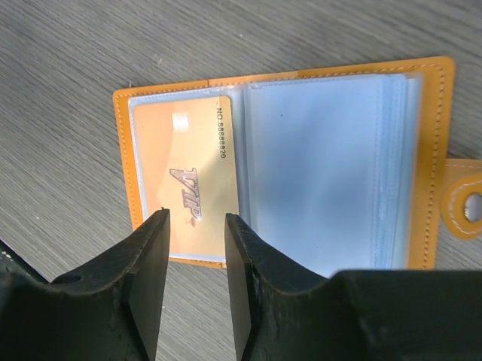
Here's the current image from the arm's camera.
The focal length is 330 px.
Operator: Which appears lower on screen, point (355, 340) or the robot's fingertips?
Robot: point (355, 340)
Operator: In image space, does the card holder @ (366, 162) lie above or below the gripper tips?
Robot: above
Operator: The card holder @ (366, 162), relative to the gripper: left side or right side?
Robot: right
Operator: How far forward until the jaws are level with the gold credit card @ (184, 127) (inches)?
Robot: 1.8 in
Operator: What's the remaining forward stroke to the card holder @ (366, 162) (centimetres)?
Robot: 1.2 cm
